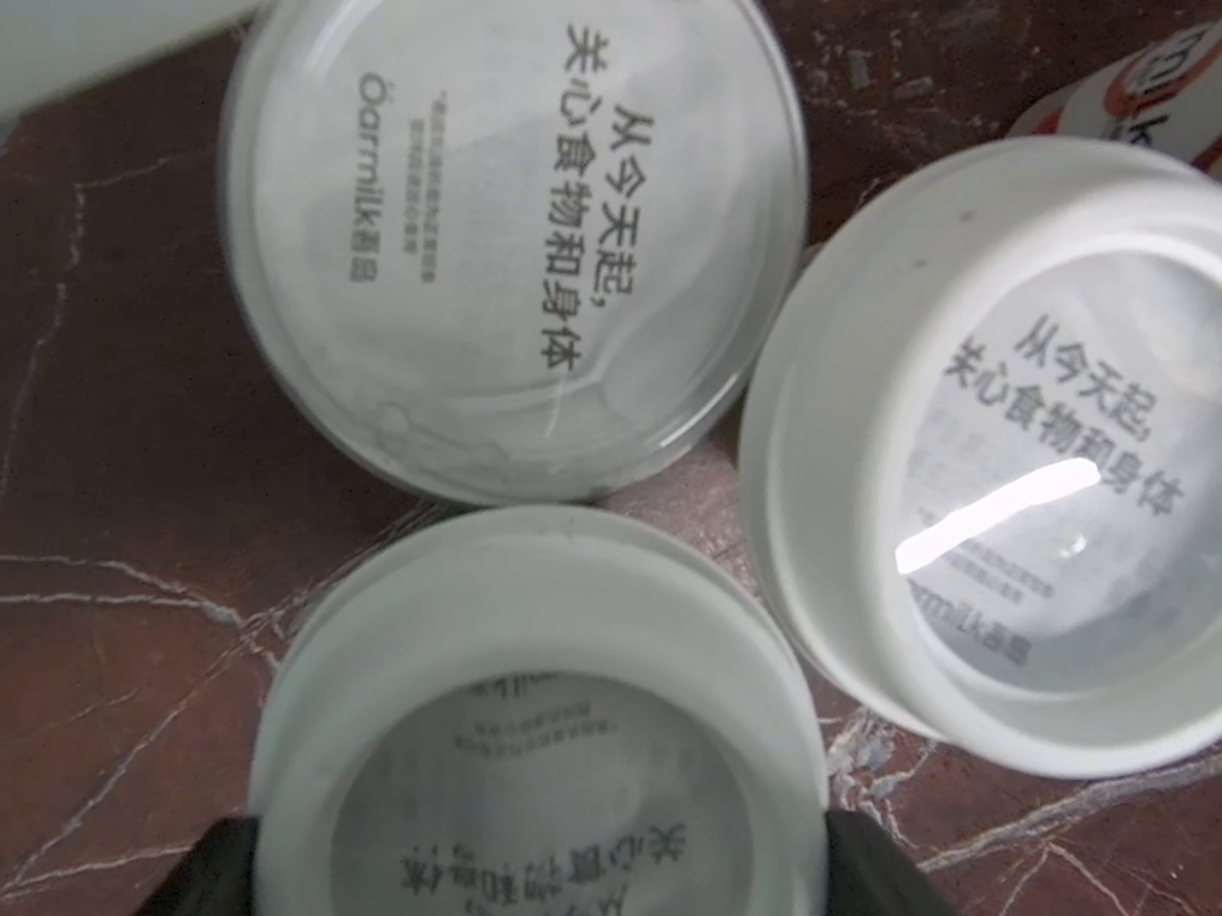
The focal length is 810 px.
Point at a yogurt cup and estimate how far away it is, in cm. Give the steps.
Position in the image: (509, 193)
Edge pixels: (249, 323), (795, 100)
Size in pixels = √((795 − 249)² + (323 − 100)²) = 590 px
Actual size ≈ 7.1 cm
Distance from the camera = focal length × actual size / size in pixels = 810 × 7.1 / 590 = 9.7 cm
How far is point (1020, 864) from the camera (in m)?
0.190
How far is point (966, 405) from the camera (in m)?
0.096
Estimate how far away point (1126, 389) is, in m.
0.099
